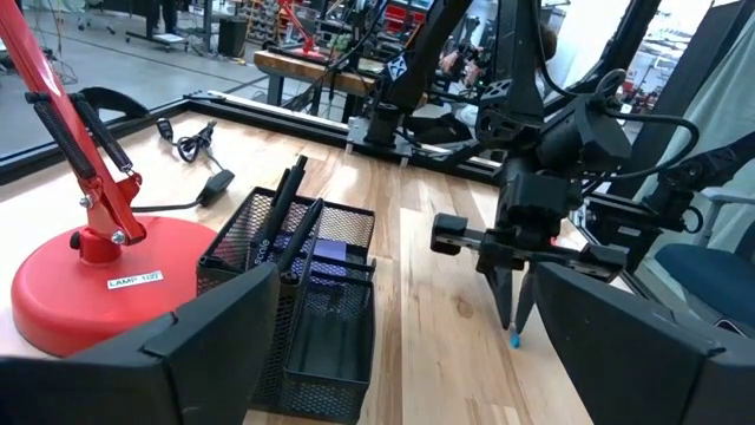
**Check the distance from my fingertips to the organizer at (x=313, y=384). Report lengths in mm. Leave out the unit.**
149

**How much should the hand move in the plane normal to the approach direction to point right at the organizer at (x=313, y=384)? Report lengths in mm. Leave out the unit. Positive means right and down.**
[-50, 115]

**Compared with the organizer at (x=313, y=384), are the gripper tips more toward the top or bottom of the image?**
top

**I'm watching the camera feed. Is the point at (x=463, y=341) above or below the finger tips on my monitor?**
below

